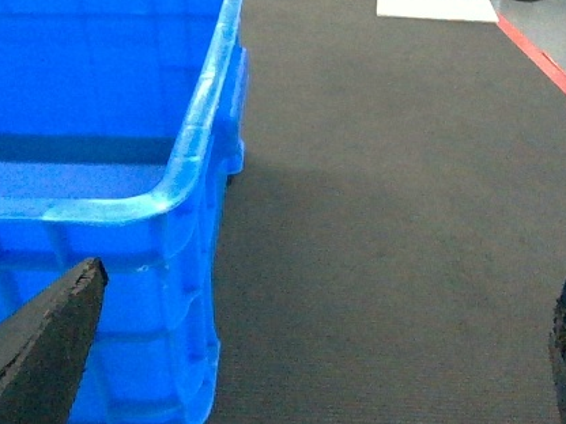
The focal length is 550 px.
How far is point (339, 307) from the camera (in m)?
0.378
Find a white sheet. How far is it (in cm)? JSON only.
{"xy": [437, 4], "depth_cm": 102.3}
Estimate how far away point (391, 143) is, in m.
0.585
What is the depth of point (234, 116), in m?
0.383
